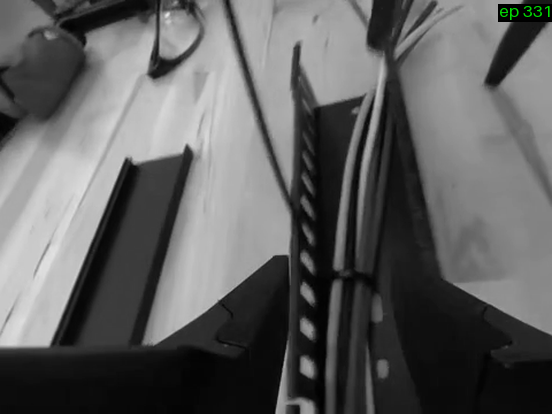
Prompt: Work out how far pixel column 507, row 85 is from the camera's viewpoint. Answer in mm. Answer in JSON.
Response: {"result_mm": 201}

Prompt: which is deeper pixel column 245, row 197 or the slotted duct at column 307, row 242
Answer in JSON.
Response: {"result": "pixel column 245, row 197"}

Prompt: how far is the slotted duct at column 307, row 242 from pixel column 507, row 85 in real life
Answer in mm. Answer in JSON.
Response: {"result_mm": 150}

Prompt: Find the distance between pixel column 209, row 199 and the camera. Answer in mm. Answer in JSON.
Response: {"result_mm": 242}

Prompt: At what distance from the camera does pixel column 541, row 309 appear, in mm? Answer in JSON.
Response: {"result_mm": 135}

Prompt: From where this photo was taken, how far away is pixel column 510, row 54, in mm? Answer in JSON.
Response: {"result_mm": 112}

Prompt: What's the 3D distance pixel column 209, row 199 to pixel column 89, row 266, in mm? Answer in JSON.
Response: {"result_mm": 85}

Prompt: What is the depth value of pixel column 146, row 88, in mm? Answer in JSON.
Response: {"result_mm": 353}

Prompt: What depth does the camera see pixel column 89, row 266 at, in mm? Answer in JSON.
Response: {"result_mm": 242}

